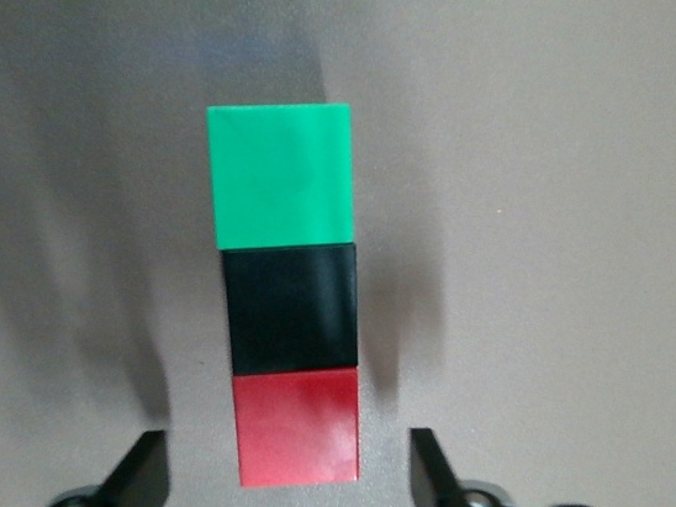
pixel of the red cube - x=296, y=426
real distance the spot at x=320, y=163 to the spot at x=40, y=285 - 10.3 cm.
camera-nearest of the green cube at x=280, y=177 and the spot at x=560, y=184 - The green cube at x=280, y=177.
